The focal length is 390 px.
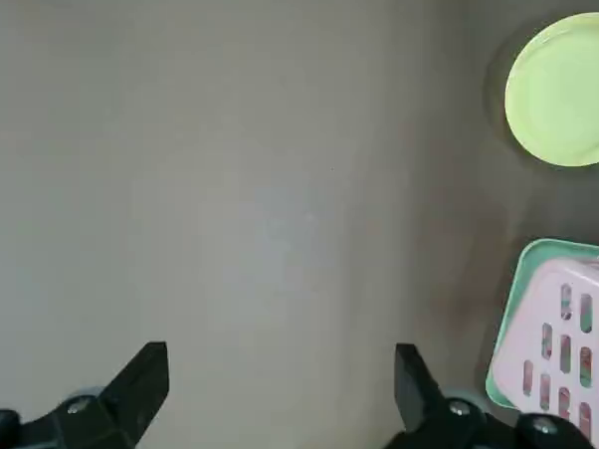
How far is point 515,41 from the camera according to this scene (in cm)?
49.5

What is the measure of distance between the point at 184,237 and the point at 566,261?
503 millimetres

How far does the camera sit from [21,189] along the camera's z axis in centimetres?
61.7

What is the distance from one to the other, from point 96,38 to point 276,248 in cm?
40.3

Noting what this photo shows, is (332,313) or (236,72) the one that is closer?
(236,72)

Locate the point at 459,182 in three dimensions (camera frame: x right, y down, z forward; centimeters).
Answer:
(22.4, -5.9, 53.7)

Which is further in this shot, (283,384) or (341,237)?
(283,384)

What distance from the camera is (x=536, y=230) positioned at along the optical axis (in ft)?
1.758

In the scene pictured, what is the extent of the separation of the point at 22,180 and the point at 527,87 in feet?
2.488

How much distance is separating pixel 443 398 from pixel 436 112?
0.488 m

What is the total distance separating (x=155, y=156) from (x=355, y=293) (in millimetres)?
365

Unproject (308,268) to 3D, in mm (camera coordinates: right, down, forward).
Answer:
(14, 66, 585)

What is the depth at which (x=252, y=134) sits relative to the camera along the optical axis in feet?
1.831

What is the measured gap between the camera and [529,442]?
0.087 m

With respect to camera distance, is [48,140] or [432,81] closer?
[432,81]

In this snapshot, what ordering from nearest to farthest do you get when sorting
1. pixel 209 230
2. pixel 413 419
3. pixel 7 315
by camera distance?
pixel 413 419, pixel 209 230, pixel 7 315

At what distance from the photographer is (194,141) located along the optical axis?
1.870 ft

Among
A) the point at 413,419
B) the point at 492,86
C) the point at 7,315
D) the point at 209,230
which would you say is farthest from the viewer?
the point at 7,315

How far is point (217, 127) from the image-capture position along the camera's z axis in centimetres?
56.2

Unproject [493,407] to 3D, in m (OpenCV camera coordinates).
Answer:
(0.302, 0.286, 0.593)

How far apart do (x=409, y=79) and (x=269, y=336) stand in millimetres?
433

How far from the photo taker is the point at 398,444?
0.076 meters

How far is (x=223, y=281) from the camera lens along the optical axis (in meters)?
0.606
